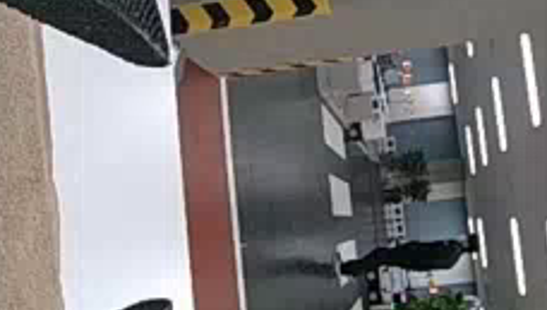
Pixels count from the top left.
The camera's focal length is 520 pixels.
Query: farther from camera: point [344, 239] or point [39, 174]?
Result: point [344, 239]
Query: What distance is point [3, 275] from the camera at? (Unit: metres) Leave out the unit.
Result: 0.34
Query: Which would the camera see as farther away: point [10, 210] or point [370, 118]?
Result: point [370, 118]
